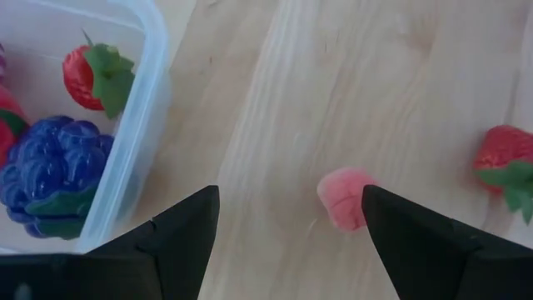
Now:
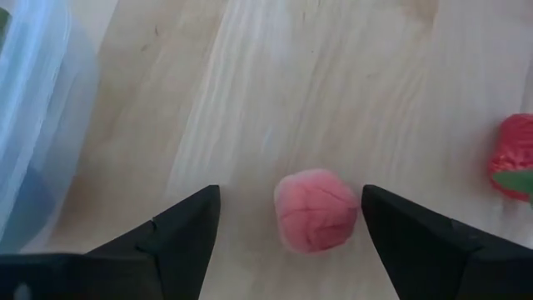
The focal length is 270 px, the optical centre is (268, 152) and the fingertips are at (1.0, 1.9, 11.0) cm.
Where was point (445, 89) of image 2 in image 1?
[439, 105]
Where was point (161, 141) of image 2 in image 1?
[214, 144]
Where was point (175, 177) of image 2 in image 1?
[224, 171]
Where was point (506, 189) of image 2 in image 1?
[487, 185]
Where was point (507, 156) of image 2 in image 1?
[487, 158]
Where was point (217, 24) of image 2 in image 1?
[257, 56]
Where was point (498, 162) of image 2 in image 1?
[481, 163]
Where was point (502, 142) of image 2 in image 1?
[485, 147]
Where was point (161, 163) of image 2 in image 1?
[213, 161]
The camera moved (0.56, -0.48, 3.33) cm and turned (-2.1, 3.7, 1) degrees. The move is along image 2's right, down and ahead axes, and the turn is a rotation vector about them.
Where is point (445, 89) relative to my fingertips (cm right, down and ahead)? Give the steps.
Same point in image 1: (439, 105)
Lens distortion: small
Corrected for the turn = (439, 105) rotated by (2.1, -3.7, -1) degrees = (416, 94)
Disparity in x = 416 − 445 = -29 px
Pixels from centre = 416 − 268 = 148 px
Depth = (focal length × move right − pixels from centre × move ahead) / disparity = (270 × 0.56 − 148 × 3.33) / (-29) = (151.2 − 492.84) / (-29) = -341.64 / (-29) = 11.8 cm
Right of the camera = (x − centre x) × depth / focal length = (445 − 268) × 11.8 / 270 = 7.7 cm
Down from the camera = (y − centre y) × depth / focal length = (89 − 152) × 11.8 / 270 = -2.8 cm
From the fingertips = (right, down, depth) − fingertips = (7.7, -2.8, 11.8) − (1.0, 1.9, 11.0) = (6.7, -4.7, 0.8) cm
Would the fingertips close on that exact spot? no
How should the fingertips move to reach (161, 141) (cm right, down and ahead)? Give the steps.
Same point in image 1: (214, 144)
Lens distortion: small
Corrected for the turn = (214, 144) rotated by (2.1, -3.7, -1) degrees = (195, 135)
Disparity in x = 195 − 161 = 34 px
Pixels from centre = 195 − 268 = -73 px
Depth = (focal length × move right − pixels from centre × move ahead) / disparity = (270 × 0.56 − (-73) × 3.33) / 34 = (151.2 − (-243.09)) / 34 = 394.29 / 34 = 11.6 cm
Right of the camera = (x − centre x) × depth / focal length = (161 − 268) × 11.6 / 270 = -4.6 cm
Down from the camera = (y − centre y) × depth / focal length = (141 − 152) × 11.6 / 270 = -0.5 cm
From the fingertips = (right, down, depth) − fingertips = (-4.6, -0.5, 11.6) − (1.0, 1.9, 11.0) = (-5.6, -2.4, 0.6) cm
Would the fingertips close on that exact spot? no
